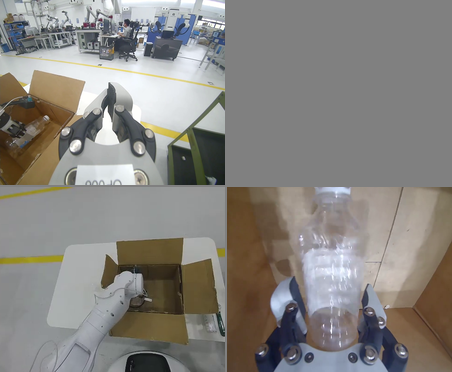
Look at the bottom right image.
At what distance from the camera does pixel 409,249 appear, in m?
~0.163 m.
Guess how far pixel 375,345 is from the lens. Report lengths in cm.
~6.6 cm.
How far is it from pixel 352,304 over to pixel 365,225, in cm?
~10.5 cm.
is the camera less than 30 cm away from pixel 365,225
Yes.
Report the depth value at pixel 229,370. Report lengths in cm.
~6.5 cm.
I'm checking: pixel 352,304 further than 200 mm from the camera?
No.
